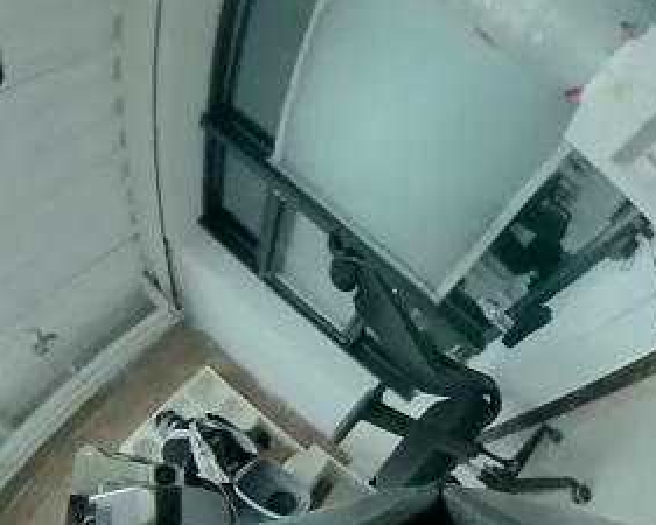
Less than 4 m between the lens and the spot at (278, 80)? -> Yes.
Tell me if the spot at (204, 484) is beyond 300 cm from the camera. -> No.
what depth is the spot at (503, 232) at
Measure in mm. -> 1499 mm.
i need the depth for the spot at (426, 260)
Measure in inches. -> 73 in.
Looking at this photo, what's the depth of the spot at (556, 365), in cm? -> 115 cm.
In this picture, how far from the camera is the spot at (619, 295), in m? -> 0.87 m.
